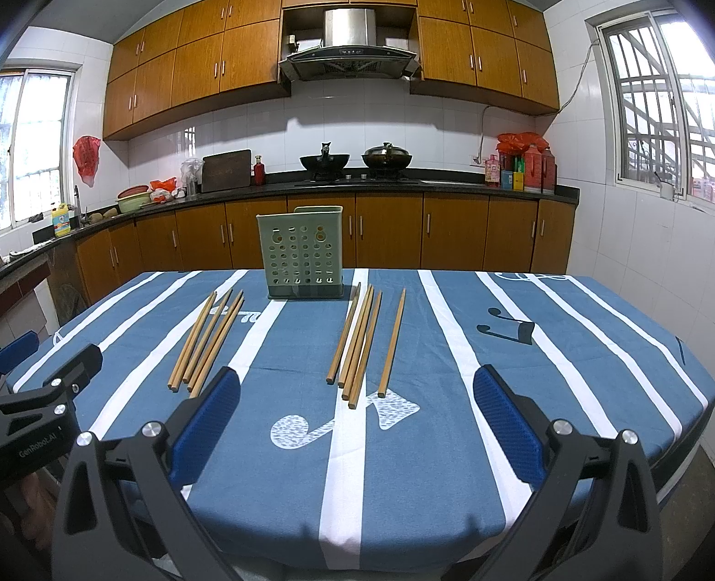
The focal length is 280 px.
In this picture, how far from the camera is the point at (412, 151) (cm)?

roughly 187 centimeters

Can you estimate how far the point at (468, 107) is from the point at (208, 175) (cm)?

roughly 208 centimeters

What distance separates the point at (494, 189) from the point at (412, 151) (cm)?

roughly 72 centimeters

